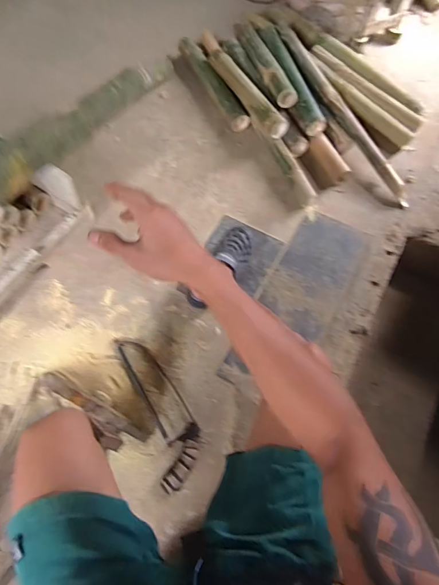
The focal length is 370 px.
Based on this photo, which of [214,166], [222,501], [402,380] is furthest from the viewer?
[214,166]

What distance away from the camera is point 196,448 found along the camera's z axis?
0.879m

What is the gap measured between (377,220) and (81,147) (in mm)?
969

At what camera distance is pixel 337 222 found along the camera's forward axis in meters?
1.162

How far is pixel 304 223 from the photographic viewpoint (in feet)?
3.823

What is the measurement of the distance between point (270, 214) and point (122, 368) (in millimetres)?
656

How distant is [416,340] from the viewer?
4.396ft

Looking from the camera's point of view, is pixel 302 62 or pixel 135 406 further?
pixel 302 62

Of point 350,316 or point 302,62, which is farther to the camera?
point 302,62

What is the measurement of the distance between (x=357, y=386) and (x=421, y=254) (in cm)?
51.6

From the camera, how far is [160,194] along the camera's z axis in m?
1.181

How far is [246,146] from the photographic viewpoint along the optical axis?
130.0 centimetres

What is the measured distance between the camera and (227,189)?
1224 mm

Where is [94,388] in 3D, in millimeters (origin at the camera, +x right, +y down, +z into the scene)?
(-306, 235, 907)

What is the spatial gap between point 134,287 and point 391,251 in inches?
30.71

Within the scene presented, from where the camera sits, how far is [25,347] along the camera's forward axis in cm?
97.2

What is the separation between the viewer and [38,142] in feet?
1.780

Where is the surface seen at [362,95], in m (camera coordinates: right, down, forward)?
(0.510, -0.705, 1.325)

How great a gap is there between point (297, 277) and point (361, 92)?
793 millimetres

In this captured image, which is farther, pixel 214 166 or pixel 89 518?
pixel 214 166

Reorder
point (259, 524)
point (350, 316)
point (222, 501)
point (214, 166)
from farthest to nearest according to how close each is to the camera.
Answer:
point (214, 166)
point (350, 316)
point (222, 501)
point (259, 524)

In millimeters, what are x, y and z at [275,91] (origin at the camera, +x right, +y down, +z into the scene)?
(186, -669, 1237)

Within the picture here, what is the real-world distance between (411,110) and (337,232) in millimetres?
584
